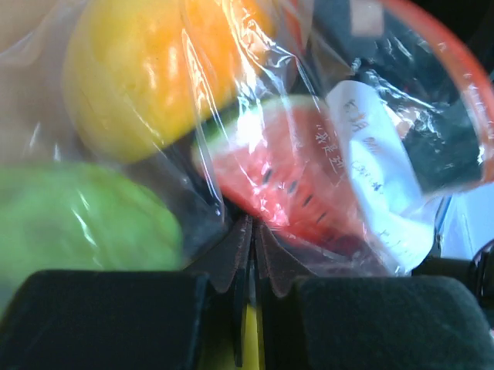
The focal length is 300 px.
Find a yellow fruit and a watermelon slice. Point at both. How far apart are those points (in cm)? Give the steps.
Yellow fruit: pixel (151, 65), depth: about 13.8 cm
Watermelon slice: pixel (275, 153), depth: about 14.3 cm
Gap across the image: about 7.0 cm
Depth gap = 14.3 - 13.8 = 0.5 cm
Distance = sqrt(gap across the image^2 + depth gap^2) = sqrt(7.0^2 + 0.5^2) = 7.0 cm
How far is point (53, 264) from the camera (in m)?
0.13
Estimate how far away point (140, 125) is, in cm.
14.2
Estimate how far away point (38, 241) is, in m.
0.13
